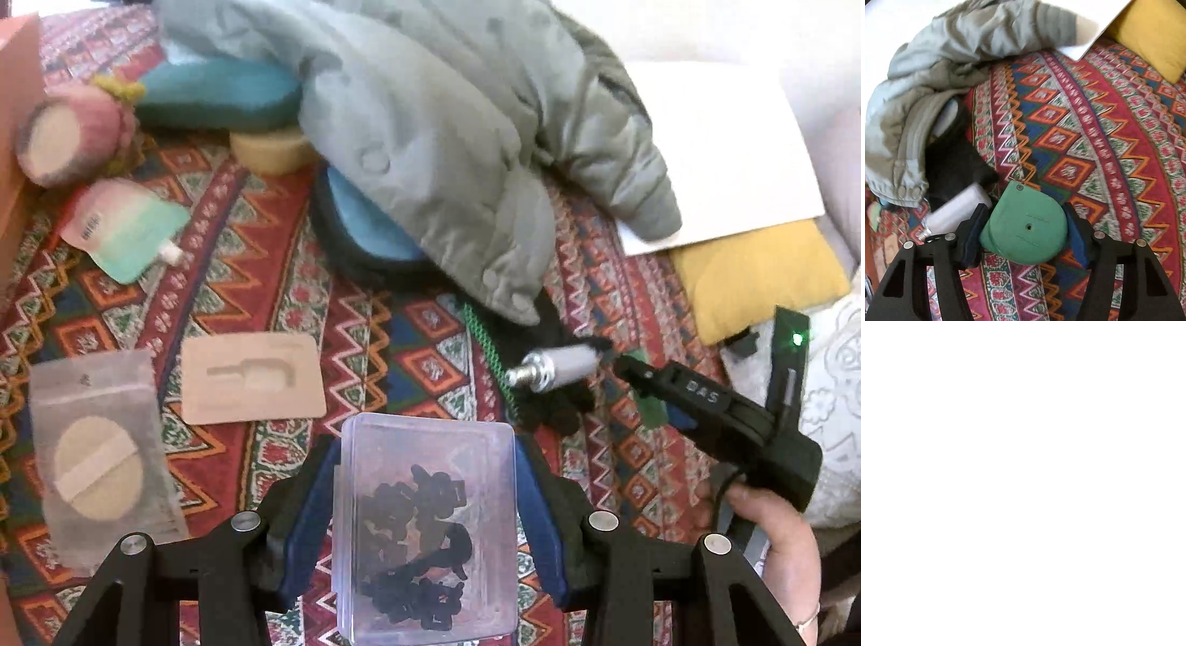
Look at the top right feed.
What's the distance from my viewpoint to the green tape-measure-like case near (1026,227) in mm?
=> 86
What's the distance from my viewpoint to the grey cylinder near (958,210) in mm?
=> 147
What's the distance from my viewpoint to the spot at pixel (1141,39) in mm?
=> 211
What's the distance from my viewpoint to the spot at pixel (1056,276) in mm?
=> 125
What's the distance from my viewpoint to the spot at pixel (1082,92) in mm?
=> 208
